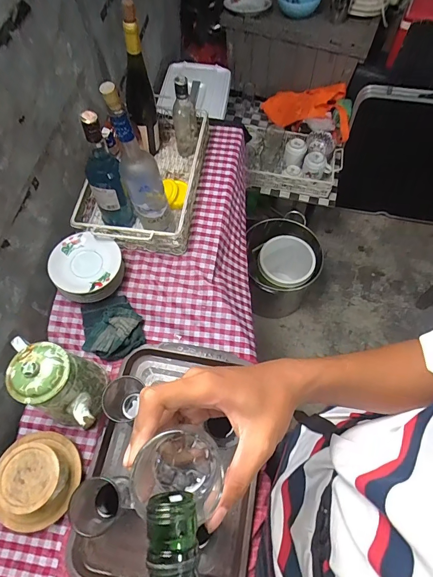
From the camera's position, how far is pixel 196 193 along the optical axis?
90.0 centimetres

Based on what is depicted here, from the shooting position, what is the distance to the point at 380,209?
1.784m

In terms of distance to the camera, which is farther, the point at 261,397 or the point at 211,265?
the point at 211,265

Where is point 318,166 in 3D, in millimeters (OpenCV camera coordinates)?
(376, -452, 1288)

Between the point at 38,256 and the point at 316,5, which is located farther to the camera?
the point at 316,5

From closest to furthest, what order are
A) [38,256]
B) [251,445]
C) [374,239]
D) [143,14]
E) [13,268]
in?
[251,445] < [13,268] < [38,256] < [143,14] < [374,239]

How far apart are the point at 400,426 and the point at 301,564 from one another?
19.8 cm

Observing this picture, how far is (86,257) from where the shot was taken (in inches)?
29.69

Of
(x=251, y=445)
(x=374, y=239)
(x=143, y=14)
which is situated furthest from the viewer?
(x=374, y=239)

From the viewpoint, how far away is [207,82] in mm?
1310

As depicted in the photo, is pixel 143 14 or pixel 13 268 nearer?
pixel 13 268

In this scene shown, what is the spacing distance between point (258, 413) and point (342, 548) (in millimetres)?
156

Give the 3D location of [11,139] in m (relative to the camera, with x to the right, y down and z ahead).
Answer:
(-0.355, -0.257, 0.602)

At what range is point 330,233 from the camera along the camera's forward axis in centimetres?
180.3

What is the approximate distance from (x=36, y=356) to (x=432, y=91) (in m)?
1.544

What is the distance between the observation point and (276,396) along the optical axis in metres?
0.264

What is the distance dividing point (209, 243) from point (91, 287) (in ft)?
0.951

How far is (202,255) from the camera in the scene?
32.29 inches

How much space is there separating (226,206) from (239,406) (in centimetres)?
71.2

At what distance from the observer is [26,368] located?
1.729 ft

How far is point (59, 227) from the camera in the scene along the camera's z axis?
768 millimetres

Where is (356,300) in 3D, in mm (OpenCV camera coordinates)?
(648, 54, 1609)

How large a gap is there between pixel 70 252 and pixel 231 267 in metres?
0.377
